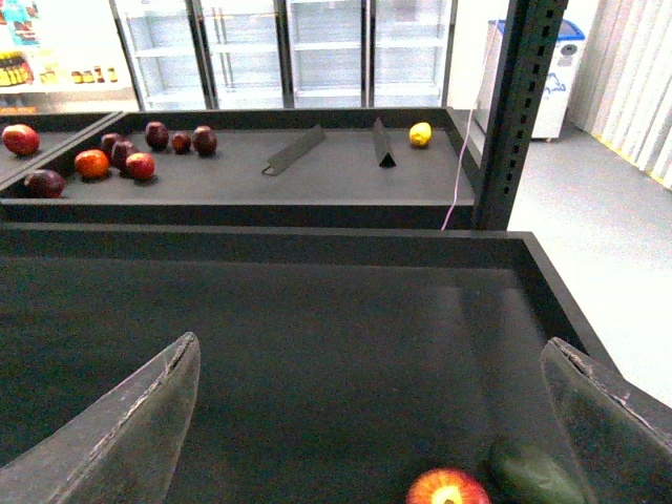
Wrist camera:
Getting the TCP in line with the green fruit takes seven inches to the right and thirteen inches down.
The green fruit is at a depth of seventeen inches.
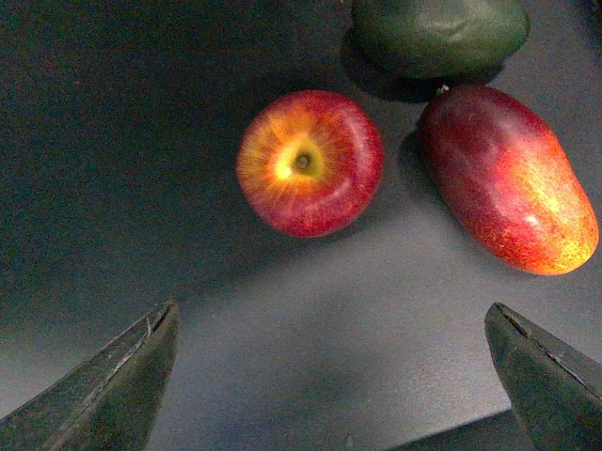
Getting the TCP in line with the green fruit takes two inches to the right and two inches up.
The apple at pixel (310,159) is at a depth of seven inches.
